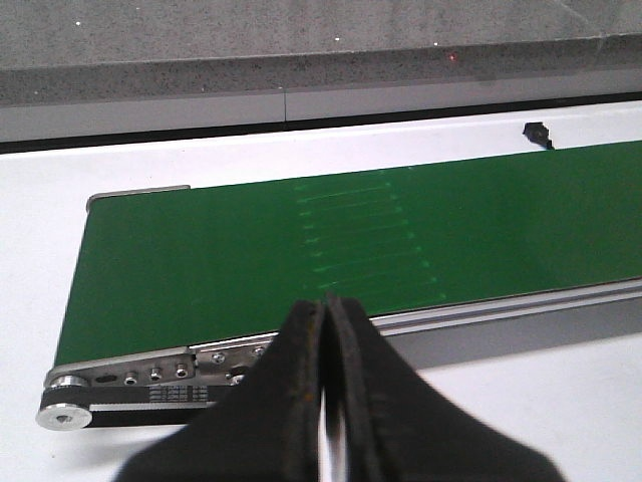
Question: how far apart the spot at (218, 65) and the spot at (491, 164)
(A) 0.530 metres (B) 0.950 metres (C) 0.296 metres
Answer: (C)

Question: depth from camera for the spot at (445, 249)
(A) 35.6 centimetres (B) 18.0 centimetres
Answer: (A)

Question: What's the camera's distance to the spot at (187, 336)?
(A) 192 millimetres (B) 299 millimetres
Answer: (B)

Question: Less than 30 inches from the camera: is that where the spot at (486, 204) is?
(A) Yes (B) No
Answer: (A)

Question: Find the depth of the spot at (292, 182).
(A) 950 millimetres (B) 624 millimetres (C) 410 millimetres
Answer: (C)

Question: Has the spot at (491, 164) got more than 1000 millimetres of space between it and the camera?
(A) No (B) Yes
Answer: (A)

